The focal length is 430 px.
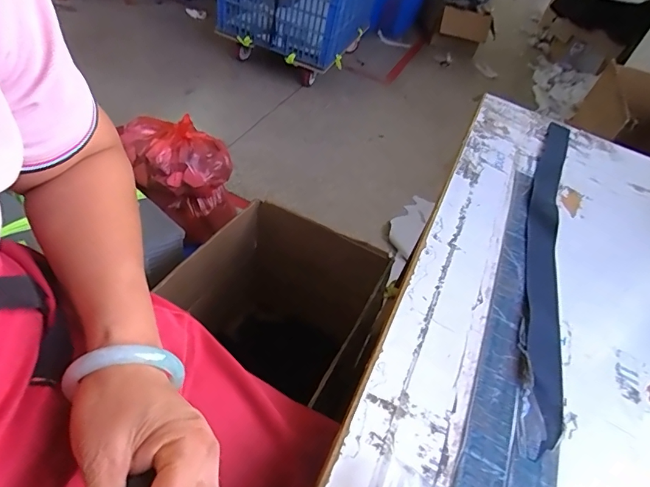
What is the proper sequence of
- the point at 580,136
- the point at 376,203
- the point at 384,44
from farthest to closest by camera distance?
the point at 384,44
the point at 376,203
the point at 580,136

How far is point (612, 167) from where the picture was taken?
0.72 m

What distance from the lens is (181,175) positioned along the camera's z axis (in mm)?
1036

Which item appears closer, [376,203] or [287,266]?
[287,266]

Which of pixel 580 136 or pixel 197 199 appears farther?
pixel 197 199

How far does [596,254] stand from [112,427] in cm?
61.7

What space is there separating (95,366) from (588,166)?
2.491 ft

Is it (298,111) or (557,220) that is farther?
(298,111)

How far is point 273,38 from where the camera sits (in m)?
1.97

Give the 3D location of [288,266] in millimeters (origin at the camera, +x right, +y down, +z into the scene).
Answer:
(-92, 57, 1080)

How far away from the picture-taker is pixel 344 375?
1.09m

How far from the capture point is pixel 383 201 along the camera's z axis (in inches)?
70.41

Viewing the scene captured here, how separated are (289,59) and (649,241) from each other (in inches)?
68.87

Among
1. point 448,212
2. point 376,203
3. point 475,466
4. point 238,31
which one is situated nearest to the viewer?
point 475,466

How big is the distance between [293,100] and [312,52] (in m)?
0.24

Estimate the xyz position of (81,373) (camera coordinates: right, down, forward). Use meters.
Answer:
(-0.143, 0.076, 0.253)

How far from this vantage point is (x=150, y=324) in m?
0.31

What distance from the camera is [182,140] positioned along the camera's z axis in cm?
105.5

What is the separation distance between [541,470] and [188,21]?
2.65 metres

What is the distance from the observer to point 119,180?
0.36 m

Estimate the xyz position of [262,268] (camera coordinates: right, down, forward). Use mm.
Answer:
(-161, 64, 1109)

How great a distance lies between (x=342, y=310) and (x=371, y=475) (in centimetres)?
73.9

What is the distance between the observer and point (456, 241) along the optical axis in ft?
1.70
